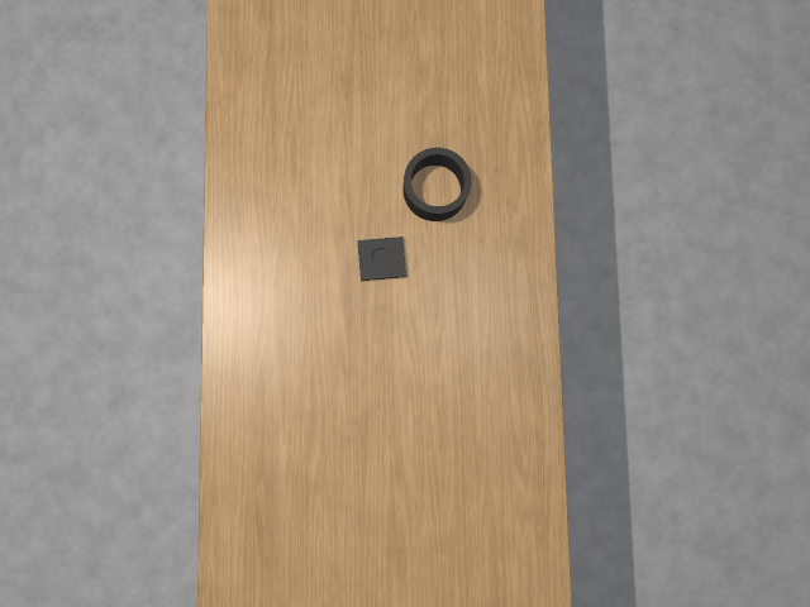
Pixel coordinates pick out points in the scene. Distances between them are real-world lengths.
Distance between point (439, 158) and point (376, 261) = 6.9 inches
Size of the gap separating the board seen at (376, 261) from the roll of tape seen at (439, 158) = 1.6 inches
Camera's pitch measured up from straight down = 6°
